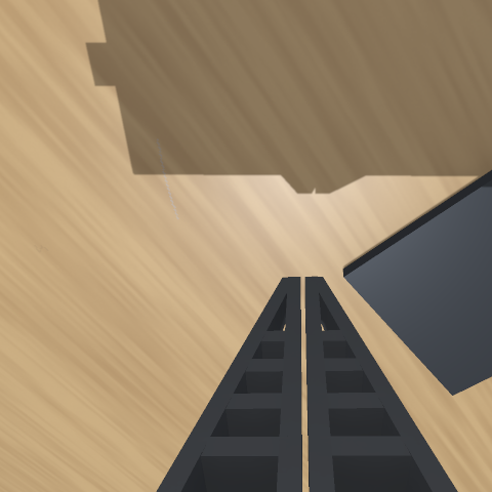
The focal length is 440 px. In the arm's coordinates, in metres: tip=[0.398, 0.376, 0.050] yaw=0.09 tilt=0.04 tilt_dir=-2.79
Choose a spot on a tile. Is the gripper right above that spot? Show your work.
Tile: at (491, 275)
Where the gripper would land: (306, 215)
Offset right in the image ≈ 0.066 m
Offset up in the image ≈ -0.021 m
Image right, in the arm's axes = (cos(yaw), sin(yaw)) = (cos(0.09), sin(0.09)) = (0.996, 0.090)
Image up, in the arm's axes = (-sin(yaw), cos(yaw)) = (-0.090, 0.996)
Move = offset right × image right + offset up × image up = 0.066 × (0.996, 0.090) + (-0.021) × (-0.090, 0.996) = (0.068, -0.015) m
New position = tip + move = (0.398, 0.376) + (0.068, -0.015) = (0.466, 0.361) m
Length of the move = √(0.068² + (-0.015)²) = 0.070 m
Lined up (within 0.02 m)? 0.070 ≥ 0.02, so no
